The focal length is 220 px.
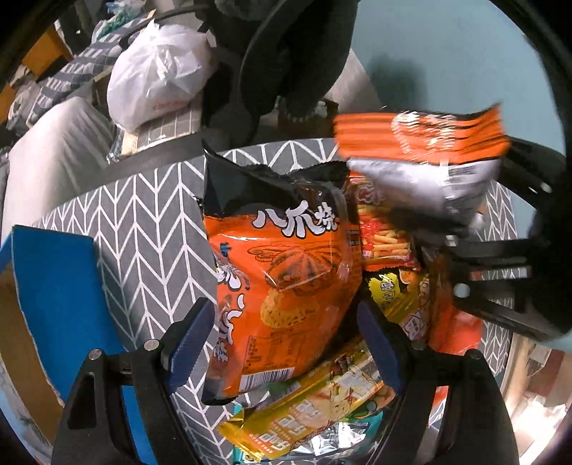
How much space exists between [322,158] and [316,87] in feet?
0.971

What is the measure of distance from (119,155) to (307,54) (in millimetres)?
426

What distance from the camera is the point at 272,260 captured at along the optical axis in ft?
0.319

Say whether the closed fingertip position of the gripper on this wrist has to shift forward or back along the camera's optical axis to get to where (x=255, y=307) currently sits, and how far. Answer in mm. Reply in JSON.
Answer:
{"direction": "back", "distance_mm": 32}

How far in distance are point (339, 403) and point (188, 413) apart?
173 millimetres

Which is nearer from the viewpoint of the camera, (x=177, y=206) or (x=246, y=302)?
(x=246, y=302)

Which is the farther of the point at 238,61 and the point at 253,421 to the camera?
the point at 238,61

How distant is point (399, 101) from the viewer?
1.438 ft

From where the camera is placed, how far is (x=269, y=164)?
188 millimetres

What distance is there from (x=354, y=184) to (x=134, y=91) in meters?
0.440

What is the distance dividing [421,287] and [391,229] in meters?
0.048

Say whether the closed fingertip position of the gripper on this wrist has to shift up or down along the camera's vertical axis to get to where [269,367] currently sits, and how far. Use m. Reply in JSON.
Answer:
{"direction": "down", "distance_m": 0.034}

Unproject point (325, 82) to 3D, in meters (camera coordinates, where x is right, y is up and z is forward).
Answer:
(0.081, 0.314, 0.347)

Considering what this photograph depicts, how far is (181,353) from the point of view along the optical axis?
0.073m

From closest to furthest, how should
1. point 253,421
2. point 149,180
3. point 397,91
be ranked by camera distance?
1. point 253,421
2. point 149,180
3. point 397,91

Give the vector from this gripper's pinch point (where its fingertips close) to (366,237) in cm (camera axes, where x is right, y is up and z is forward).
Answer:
(5.6, 3.7, 1.2)

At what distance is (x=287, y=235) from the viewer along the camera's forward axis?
9.9cm

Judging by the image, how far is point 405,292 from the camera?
13.9cm

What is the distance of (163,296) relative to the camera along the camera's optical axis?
0.573 ft

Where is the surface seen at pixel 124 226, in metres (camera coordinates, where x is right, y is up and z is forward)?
(-0.160, 0.014, 0.176)

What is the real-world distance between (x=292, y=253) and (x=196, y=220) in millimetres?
118

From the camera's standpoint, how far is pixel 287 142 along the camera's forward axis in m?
0.191

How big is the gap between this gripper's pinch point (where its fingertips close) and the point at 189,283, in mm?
95

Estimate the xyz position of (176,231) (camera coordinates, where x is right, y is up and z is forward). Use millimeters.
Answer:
(-96, 8, 180)

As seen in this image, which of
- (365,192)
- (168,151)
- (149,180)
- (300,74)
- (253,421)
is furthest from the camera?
(300,74)

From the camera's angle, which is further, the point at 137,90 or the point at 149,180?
the point at 137,90

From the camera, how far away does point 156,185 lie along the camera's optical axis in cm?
18.1
